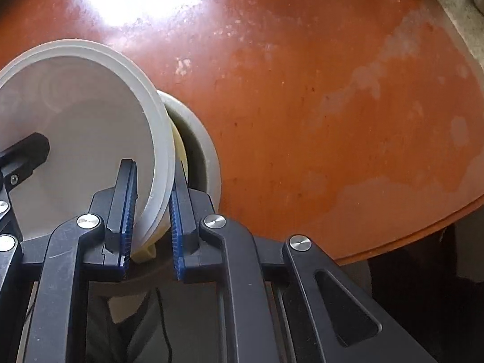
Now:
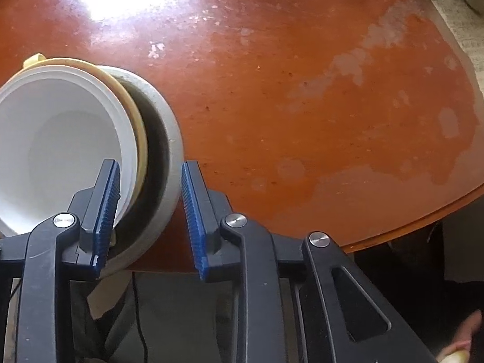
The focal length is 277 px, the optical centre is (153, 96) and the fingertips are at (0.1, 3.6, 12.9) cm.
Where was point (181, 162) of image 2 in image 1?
[215, 177]
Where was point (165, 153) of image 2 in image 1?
[201, 169]
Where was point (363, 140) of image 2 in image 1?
[381, 152]
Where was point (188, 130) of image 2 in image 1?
[219, 147]
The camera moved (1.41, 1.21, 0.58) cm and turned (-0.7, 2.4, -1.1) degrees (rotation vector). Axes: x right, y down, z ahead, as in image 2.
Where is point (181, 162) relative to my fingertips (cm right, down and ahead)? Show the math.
In image 1: (215, 177)
Lens distortion: too large to triangulate
Depth by eye ≈ 15.0 cm
Right of the camera = (x - centre x) · depth / focal length = (181 - 153) · 15.0 / 277 = 1.5 cm
Down from the camera = (y - centre y) · depth / focal length = (162 - 96) · 15.0 / 277 = 3.6 cm
Offset = (right, down, depth) - fingertips = (1.5, 3.6, 15.0) - (0.1, 3.6, 12.9) = (1.4, 0.0, 2.1) cm
Is that point where the fingertips would close? no
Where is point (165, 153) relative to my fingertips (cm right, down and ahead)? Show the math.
In image 1: (201, 169)
Lens distortion: small
With the camera's turn undone = (201, 169) rotated by (0.7, -2.4, 1.1) degrees = (188, 166)
Shift in x = 188 - 165 = 23 px
Pixels from centre = 188 - 153 = 35 px
Depth = (focal length · move right - pixels from centre · move ahead) / shift = (277 · 1.41 - 35 · 0.58) / 23 = (390.57 - 20.3) / 23 = 370.27 / 23 = 16.1 cm
Right of the camera = (x - centre x) · depth / focal length = (165 - 153) · 16.1 / 277 = 0.7 cm
Down from the camera = (y - centre y) · depth / focal length = (153 - 96) · 16.1 / 277 = 3.3 cm
Offset = (right, down, depth) - fingertips = (0.7, 3.3, 16.1) - (0.1, 3.6, 12.9) = (0.6, -0.3, 3.2) cm
Is that point where the fingertips would close? no
